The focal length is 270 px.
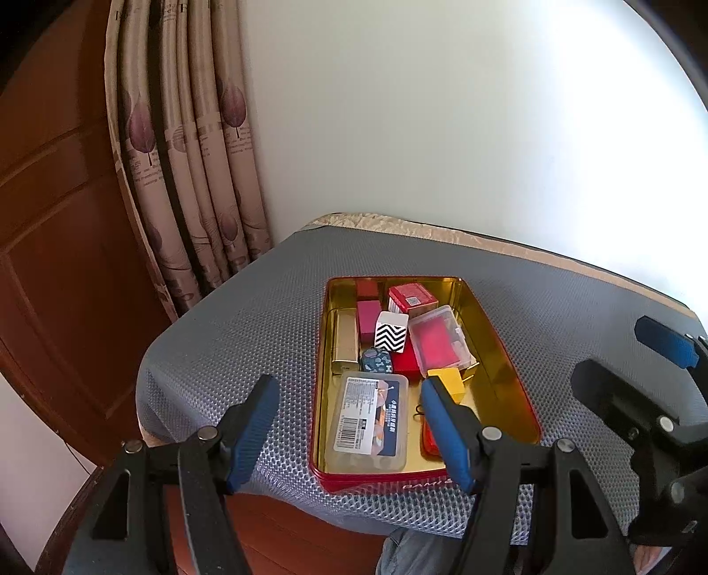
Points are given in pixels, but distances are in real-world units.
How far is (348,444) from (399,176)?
593mm

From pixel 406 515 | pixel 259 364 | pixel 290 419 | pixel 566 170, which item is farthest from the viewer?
pixel 566 170

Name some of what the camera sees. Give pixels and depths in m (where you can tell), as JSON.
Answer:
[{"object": "red carton", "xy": [412, 300], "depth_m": 0.303}, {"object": "zigzag black-and-white cube", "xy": [390, 339], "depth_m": 0.271}, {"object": "clear plastic case", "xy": [371, 423]}, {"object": "gold bar-shaped box", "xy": [345, 343], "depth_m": 0.291}, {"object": "tin", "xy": [500, 350], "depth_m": 0.221}]

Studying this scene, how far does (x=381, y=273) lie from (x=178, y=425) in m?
0.388

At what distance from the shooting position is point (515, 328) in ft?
0.934

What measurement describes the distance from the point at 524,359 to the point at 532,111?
0.497 m

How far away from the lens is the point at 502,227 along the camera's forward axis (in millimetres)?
534

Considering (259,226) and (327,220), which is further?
(259,226)

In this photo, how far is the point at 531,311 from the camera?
305mm

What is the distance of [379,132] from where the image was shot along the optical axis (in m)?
0.554

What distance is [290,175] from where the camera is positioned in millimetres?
740

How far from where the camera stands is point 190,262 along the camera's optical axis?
660 millimetres

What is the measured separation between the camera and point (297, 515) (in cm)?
58.9

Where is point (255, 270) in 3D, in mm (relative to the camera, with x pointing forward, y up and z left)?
(458, 60, 166)

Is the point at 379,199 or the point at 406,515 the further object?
the point at 379,199

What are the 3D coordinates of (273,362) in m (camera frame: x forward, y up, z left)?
(0.282, -0.062, 0.082)

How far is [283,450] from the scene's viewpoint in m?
0.206

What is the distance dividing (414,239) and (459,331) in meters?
0.306
